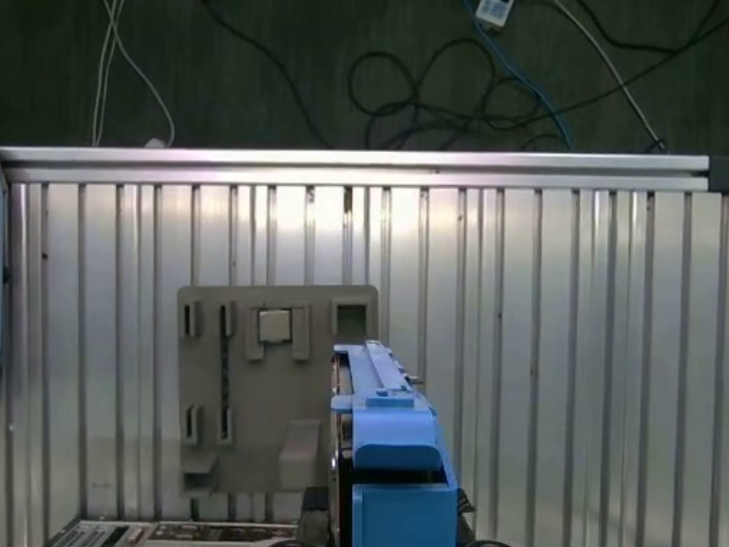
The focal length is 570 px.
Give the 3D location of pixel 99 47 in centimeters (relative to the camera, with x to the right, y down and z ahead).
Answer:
(-67.2, -57.2, 142.6)

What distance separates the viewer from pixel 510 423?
60.3 centimetres

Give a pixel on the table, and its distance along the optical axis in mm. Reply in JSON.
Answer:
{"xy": [577, 374], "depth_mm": 607}

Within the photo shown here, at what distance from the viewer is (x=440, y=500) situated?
11.0 cm

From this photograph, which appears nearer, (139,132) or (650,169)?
(650,169)

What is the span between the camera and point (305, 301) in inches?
23.03

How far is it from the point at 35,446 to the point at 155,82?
3.569ft

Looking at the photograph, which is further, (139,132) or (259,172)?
(139,132)

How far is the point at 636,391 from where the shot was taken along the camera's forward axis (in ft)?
2.00

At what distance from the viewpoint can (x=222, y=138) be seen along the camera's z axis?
1428 millimetres

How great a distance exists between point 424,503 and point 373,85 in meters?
1.43

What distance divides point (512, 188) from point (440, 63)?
94.5 cm

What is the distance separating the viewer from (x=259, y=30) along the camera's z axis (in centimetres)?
142.9

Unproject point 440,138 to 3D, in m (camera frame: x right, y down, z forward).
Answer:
(0.189, -0.339, 1.447)

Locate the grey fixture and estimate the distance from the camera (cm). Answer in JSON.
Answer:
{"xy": [262, 374], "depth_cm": 58.4}

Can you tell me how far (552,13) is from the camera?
145.5 cm

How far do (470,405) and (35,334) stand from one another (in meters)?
0.47

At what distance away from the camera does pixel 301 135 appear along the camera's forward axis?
143.3 centimetres

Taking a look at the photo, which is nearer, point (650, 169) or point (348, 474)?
point (348, 474)
